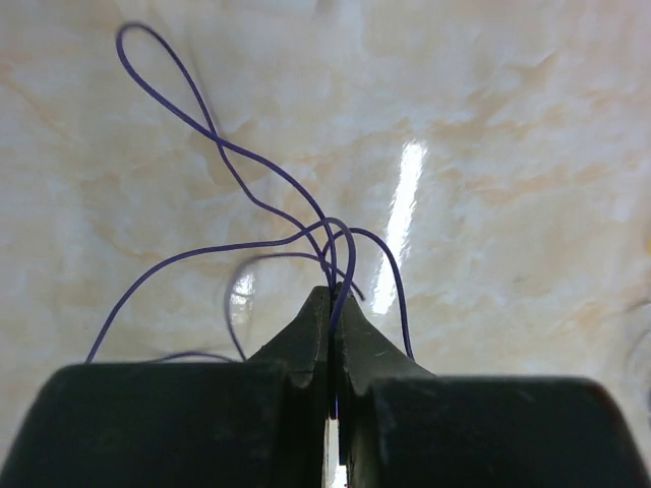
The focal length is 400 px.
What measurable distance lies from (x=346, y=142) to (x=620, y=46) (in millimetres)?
147

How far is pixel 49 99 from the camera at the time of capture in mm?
157

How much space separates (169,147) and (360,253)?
102mm

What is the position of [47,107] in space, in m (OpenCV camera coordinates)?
(-0.114, -0.055, 0.158)

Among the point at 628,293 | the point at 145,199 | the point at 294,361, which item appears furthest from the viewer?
the point at 628,293

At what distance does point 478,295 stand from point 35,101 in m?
0.23

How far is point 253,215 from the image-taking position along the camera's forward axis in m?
0.19

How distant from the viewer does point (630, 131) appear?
212 millimetres

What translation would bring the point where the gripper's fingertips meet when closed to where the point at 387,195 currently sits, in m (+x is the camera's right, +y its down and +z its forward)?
(0.027, -0.043, 0.048)

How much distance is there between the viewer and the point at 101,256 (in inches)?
7.10

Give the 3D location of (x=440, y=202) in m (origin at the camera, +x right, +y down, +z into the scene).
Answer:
(0.057, -0.021, 0.204)

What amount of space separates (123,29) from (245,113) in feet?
0.18

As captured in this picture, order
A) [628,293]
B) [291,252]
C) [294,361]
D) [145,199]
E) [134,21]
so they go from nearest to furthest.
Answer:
[294,361] < [134,21] < [145,199] < [291,252] < [628,293]

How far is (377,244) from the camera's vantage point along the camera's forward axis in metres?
0.20

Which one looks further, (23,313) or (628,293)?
(628,293)

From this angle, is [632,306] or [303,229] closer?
[303,229]

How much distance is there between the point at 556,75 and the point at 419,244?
0.11 m

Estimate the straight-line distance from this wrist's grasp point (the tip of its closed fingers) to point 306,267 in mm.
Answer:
54

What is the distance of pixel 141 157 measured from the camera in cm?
17.1

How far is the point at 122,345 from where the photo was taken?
0.20 metres

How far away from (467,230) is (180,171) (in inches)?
5.75

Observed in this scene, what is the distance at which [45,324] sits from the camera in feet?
0.61

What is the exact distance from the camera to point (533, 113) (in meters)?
0.20

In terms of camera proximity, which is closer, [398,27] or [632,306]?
[398,27]

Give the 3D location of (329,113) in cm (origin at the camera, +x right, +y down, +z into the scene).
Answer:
(-0.1, -5.9, 18.0)

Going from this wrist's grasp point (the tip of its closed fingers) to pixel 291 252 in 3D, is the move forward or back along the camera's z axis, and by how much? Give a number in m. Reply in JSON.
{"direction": "forward", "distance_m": 0.048}

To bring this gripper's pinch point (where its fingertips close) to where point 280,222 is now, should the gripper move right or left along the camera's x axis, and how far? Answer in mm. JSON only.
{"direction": "left", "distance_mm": 25}
